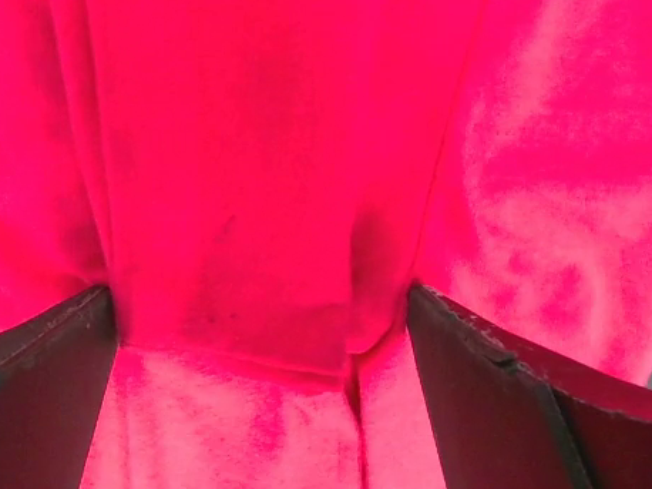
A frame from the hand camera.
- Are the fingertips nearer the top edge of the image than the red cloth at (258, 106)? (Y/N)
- N
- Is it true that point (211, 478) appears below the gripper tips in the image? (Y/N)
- Y
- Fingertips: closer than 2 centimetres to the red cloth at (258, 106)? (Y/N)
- N
